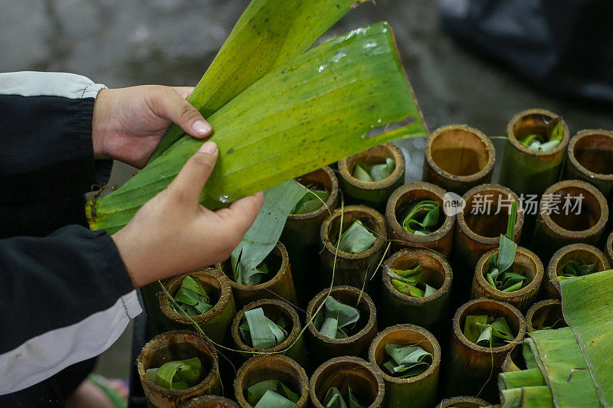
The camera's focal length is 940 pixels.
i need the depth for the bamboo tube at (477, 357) 808 mm
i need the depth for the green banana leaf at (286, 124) 776 mm
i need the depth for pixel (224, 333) 858 mm
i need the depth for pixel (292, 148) 773 mm
